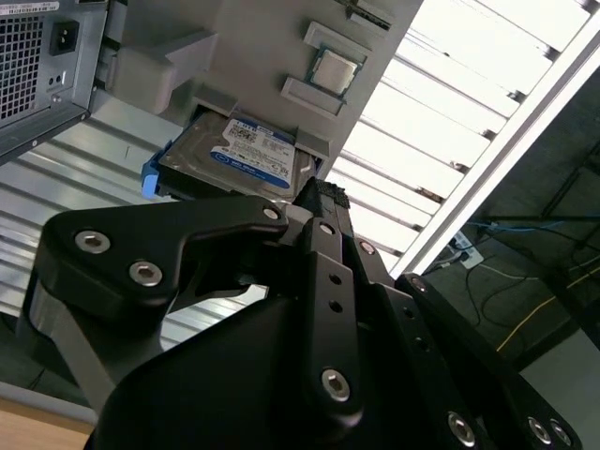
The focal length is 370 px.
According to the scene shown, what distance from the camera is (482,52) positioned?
319 mm

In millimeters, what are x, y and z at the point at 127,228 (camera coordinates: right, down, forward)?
(-37, 1, 80)

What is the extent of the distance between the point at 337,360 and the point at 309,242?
0.151 feet

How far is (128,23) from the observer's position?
314 mm

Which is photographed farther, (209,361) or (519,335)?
(519,335)

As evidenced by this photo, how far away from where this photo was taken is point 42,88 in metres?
0.29

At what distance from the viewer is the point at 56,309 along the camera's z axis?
0.235 feet

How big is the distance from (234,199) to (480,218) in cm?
140.3

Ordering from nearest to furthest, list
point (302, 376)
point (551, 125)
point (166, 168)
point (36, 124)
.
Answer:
point (302, 376) → point (166, 168) → point (36, 124) → point (551, 125)

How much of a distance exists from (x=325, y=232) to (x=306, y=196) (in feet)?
0.14

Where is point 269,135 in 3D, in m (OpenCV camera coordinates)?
(-0.025, -0.077, 0.325)

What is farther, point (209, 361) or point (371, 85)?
point (371, 85)

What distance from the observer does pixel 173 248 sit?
8.1cm

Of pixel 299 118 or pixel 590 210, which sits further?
pixel 590 210

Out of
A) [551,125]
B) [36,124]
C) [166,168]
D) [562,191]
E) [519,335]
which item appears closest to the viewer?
[166,168]

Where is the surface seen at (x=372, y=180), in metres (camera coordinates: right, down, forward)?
(0.077, -0.045, 0.388)

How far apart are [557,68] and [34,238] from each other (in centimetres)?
58.4

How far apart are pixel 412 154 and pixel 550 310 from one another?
158.1 cm

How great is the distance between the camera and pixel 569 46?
31.2 centimetres

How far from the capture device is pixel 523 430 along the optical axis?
0.07 m

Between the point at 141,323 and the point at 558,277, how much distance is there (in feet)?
5.55

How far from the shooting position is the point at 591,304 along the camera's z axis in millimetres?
1237

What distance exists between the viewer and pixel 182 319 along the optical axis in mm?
508
